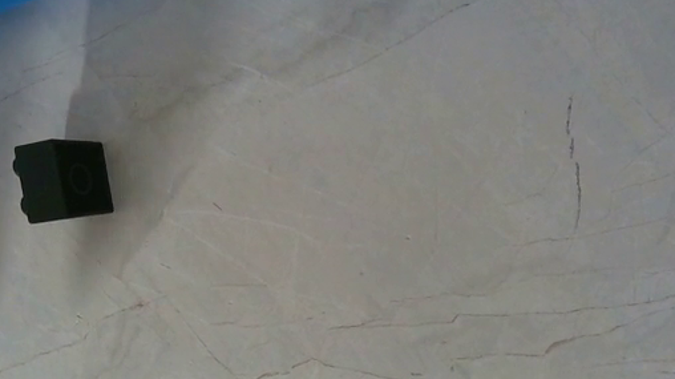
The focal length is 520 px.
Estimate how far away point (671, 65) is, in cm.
16.9
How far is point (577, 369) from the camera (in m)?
0.191
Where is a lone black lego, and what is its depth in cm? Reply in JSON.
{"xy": [65, 180], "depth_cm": 20.7}
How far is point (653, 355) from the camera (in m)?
0.183
